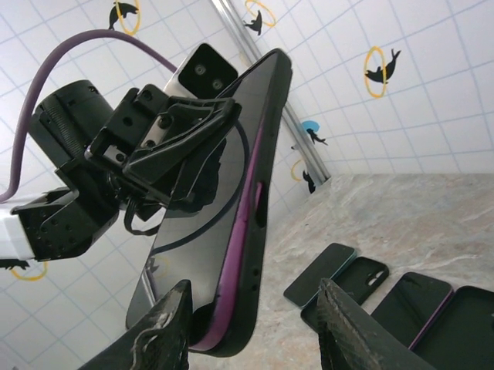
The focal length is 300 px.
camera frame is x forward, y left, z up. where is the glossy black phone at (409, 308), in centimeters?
(38.4, -20.5, -15.9)

